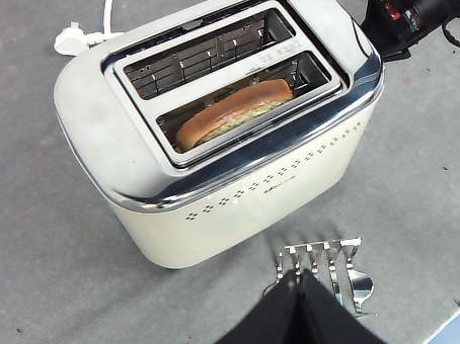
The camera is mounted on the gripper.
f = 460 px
Which is the smaller physical object here, the bread or the toaster? Answer: the bread
Image-space vertical direction needed to move the toaster onto the bread: up or down? Answer: up
